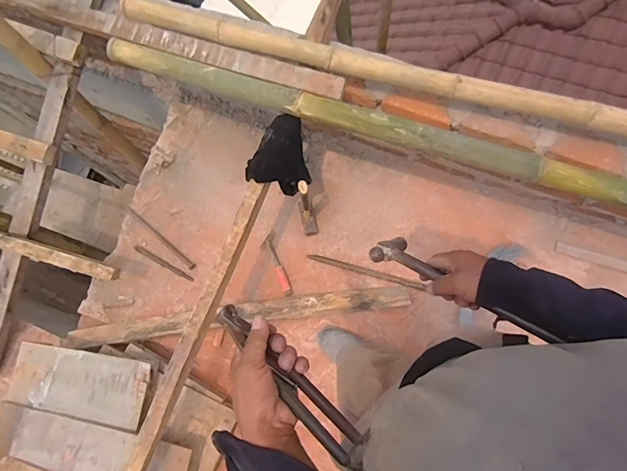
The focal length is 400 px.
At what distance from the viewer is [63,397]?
1.234 m

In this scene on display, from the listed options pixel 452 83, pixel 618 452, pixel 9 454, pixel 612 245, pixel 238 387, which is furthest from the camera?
pixel 612 245

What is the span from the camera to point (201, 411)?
1290 mm

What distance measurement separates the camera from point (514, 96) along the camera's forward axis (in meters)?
1.052

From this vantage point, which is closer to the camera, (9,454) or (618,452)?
(618,452)

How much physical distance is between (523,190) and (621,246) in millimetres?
375

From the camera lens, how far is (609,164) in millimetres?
1125

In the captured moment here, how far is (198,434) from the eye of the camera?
1279 mm

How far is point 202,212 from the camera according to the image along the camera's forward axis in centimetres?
148.6

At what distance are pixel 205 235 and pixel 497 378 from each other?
125.7 cm

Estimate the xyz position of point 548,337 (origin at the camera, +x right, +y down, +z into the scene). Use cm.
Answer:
(29.2, 12.7, 50.4)

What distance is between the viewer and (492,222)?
4.686 feet

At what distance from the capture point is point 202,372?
137.7 centimetres

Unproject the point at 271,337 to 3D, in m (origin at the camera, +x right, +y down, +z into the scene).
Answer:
(-0.051, 0.124, 0.491)

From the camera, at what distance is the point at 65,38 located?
1270mm

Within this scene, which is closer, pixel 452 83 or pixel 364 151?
pixel 452 83

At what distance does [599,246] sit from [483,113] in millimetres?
650

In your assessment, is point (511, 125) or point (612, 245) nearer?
point (511, 125)

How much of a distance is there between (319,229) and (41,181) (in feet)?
3.081

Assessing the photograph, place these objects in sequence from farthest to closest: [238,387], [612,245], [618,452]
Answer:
[612,245] > [238,387] > [618,452]

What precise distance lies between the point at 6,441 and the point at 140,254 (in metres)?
0.673

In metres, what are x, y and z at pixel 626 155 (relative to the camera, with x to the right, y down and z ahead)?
(0.869, -0.223, 1.122)

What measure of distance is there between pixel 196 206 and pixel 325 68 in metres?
0.714
